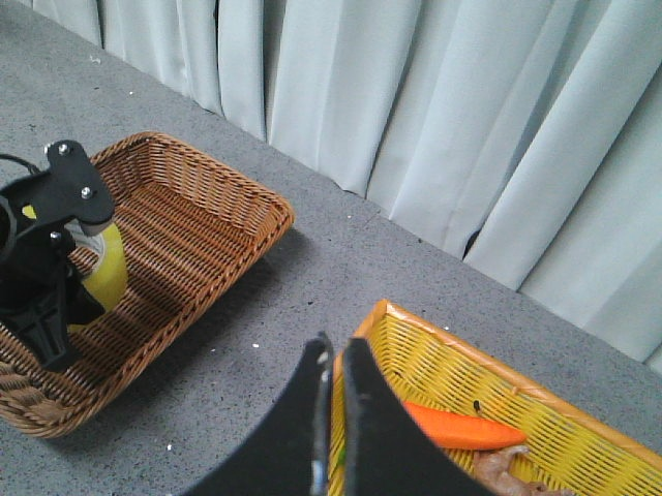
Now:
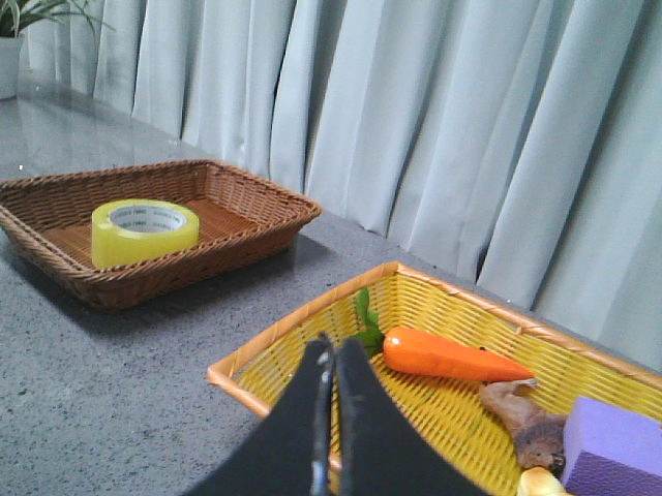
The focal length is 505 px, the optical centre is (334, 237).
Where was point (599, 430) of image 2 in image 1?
out of view
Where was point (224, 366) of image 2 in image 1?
out of view
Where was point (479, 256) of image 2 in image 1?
[468, 239]
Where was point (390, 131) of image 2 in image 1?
[368, 90]
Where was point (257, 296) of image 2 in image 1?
[235, 342]
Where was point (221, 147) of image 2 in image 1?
[157, 65]
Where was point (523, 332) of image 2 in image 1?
[519, 391]
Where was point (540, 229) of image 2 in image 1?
[538, 227]
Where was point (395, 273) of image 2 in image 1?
[385, 315]
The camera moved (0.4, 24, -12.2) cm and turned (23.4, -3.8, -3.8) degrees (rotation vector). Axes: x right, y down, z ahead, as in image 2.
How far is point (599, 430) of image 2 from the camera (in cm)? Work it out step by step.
Same point in image 1: out of view, so can't triangulate
Estimated depth ≈ 37.4 cm
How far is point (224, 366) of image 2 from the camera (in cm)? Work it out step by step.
Same point in image 1: out of view, so can't triangulate
Estimated depth ≈ 35.8 cm
